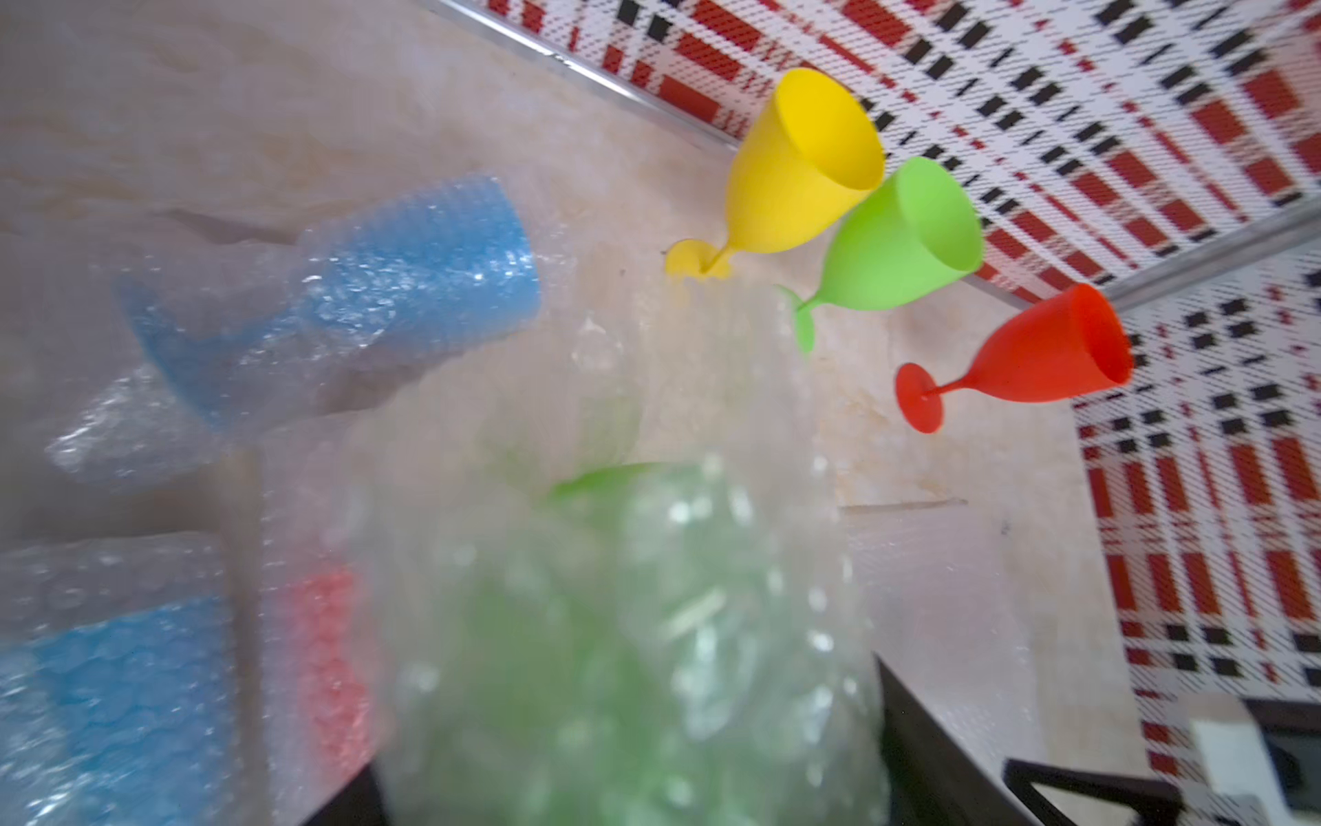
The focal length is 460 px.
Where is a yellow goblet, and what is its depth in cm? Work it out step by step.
Pixel: (800, 170)
Endpoints: (732, 165), (826, 227)
Size in pixels = sqrt((826 - 732)^2 + (227 - 165)^2) = 113 px
Physical size ≈ 7.1 cm
Depth = focal length * physical size / size in pixels = 460 * 7.1 / 113 = 28.9 cm
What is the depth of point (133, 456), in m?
0.19
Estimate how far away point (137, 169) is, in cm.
25.9
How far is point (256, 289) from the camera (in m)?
0.21
